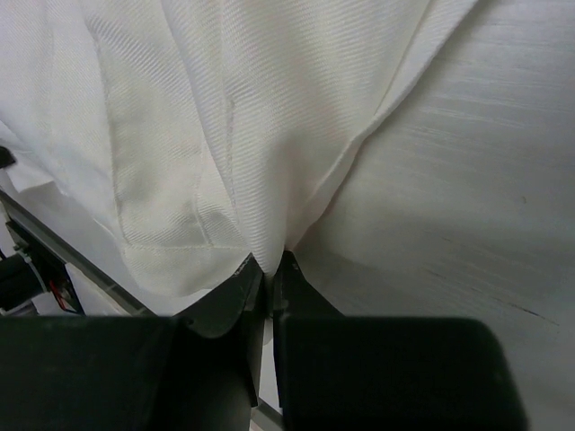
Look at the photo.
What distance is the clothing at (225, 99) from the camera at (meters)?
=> about 0.107 m
